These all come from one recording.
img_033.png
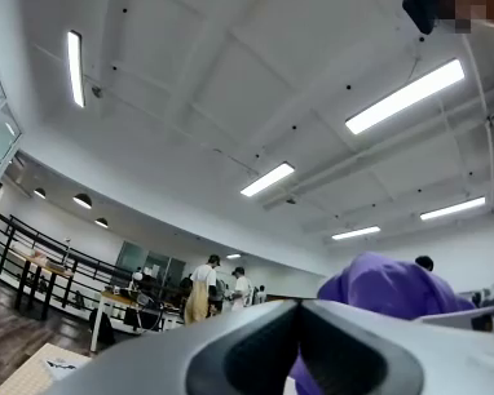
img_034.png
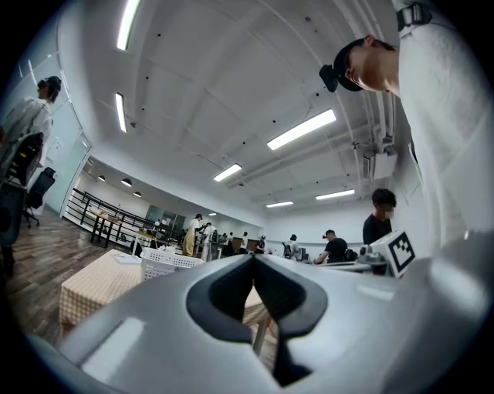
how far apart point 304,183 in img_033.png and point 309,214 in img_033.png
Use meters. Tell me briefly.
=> Approximately 1.39 meters.
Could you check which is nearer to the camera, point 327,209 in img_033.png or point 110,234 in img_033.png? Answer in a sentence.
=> Point 327,209 in img_033.png is the nearer one.
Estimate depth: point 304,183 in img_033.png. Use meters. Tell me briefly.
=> 3.48 meters from the camera.
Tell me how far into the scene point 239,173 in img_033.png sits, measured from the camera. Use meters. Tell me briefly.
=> Depth: 4.04 meters.
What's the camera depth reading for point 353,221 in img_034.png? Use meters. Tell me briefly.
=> 3.50 meters or so.
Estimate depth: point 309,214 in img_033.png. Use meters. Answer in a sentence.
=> The depth is 4.58 meters.
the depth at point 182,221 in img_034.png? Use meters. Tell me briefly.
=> Roughly 5.84 meters.
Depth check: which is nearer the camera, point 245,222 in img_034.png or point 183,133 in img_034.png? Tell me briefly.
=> Should be point 183,133 in img_034.png.
